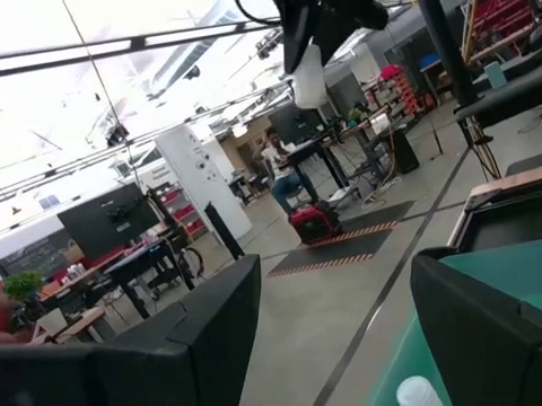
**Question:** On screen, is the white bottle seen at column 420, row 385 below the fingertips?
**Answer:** yes

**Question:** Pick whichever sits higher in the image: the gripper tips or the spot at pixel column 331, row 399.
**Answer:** the gripper tips

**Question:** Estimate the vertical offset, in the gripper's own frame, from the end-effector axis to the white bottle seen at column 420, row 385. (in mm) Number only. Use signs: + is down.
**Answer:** +200

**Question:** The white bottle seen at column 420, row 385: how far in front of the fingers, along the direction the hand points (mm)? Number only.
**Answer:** 149

